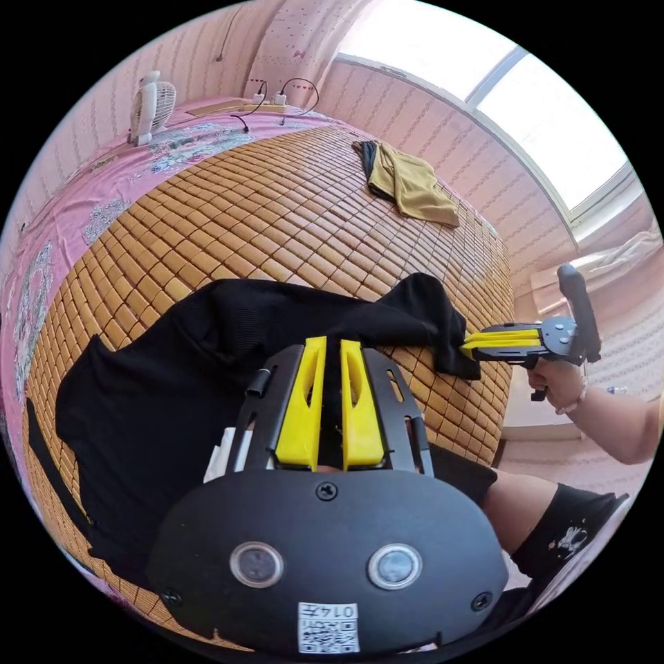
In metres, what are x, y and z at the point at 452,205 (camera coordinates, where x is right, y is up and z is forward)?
(0.299, 0.342, 0.379)

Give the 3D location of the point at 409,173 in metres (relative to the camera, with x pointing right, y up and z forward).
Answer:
(0.185, 0.419, 0.369)

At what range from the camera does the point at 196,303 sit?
0.16 metres

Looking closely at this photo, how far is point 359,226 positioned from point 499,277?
1.498 ft

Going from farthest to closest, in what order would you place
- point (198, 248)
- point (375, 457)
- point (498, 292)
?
point (498, 292) > point (198, 248) > point (375, 457)

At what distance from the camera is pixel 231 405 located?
0.16 m

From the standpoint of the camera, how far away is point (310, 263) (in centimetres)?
24.2

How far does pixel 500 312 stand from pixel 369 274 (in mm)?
371

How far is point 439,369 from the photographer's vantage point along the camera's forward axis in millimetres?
254

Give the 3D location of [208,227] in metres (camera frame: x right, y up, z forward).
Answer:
(-0.179, 0.155, 0.212)

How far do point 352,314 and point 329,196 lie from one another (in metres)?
0.24

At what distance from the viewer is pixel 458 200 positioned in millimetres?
518

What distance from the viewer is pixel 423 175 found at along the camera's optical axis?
405 mm

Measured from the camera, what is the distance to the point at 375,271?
0.891 feet

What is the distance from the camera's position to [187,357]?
15.5 centimetres

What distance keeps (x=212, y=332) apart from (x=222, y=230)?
0.507 ft

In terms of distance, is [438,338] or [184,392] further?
[438,338]

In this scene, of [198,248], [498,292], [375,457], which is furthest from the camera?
[498,292]

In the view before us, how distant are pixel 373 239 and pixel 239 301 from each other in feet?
0.76

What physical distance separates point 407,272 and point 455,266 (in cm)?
15.6

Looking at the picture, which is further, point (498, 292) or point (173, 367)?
point (498, 292)

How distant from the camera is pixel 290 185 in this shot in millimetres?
281
